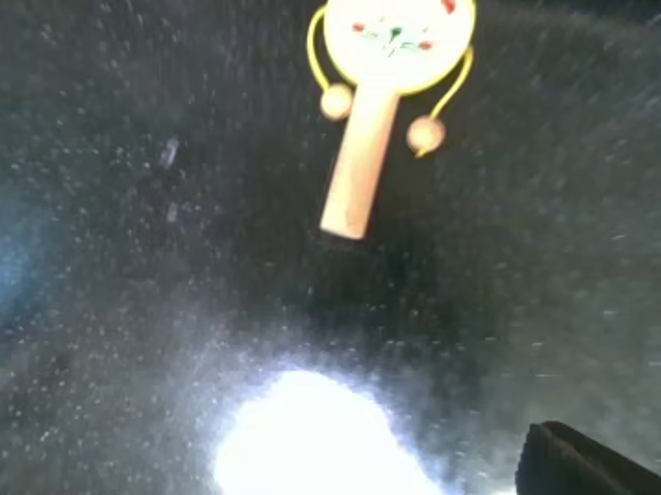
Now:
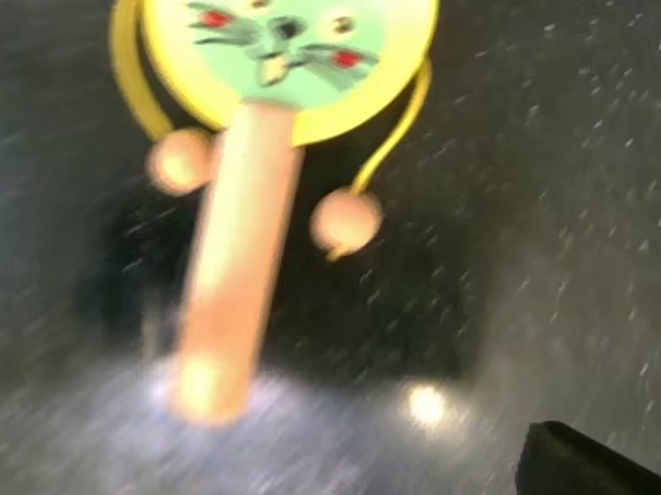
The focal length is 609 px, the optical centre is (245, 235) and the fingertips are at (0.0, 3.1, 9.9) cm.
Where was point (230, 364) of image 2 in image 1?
[356, 199]
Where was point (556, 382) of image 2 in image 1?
[563, 245]
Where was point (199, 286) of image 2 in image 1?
[343, 158]
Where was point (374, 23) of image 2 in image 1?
[442, 27]
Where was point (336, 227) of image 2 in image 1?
[420, 137]
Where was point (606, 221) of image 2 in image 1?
[586, 143]
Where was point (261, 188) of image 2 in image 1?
[376, 119]
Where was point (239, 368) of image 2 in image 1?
[360, 207]
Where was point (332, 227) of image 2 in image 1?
[418, 137]
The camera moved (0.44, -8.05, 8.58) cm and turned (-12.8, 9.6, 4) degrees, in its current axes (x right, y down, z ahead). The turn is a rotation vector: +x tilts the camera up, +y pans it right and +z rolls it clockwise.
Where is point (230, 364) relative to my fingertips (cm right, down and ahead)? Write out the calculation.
Match in image 1: (356, 199)
Lens distortion: small
With the camera's turn undone = (356, 199) rotated by (12.8, -9.6, -4) degrees = (247, 55)
Disparity in y = 55 - 364 = -309 px
Pixels from centre = 55 - 235 = -180 px
Depth = (focal length * move down - pixels from centre * move ahead) / disparity = (609 * (-8.05) - (-180) * 8.58) / (-309) = (-4902.45 - (-1544.4)) / (-309) = -3358.05 / (-309) = 10.9 cm
Right of the camera = (x - centre x) * depth / focal length = (230 - 245) * 10.9 / 609 = -0.3 cm
Down from the camera = (y - centre y) * depth / focal length = (364 - 235) * 10.9 / 609 = 2.3 cm
From the fingertips = (right, down, depth) - fingertips = (-0.3, 2.3, 10.9) - (0.0, 3.1, 9.9) = (-0.3, -0.8, 1.0) cm
Would the fingertips close on that exact spot? maybe
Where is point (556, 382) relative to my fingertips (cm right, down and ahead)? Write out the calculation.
Match in image 1: (563, 245)
Lens distortion: small
With the camera's turn undone = (563, 245) rotated by (12.8, -9.6, -4) degrees = (444, 93)
Disparity in y = 93 - 382 = -289 px
Pixels from centre = 93 - 235 = -142 px
Depth = (focal length * move down - pixels from centre * move ahead) / disparity = (609 * (-8.05) - (-142) * 8.58) / (-289) = (-4902.45 - (-1218.36)) / (-289) = -3684.09 / (-289) = 12.7 cm
Right of the camera = (x - centre x) * depth / focal length = (556 - 245) * 12.7 / 609 = 6.5 cm
Down from the camera = (y - centre y) * depth / focal length = (382 - 235) * 12.7 / 609 = 3.1 cm
From the fingertips = (right, down, depth) - fingertips = (6.5, 3.1, 12.7) - (0.0, 3.1, 9.9) = (6.5, 0.0, 2.8) cm
Would the fingertips close on that exact spot? no
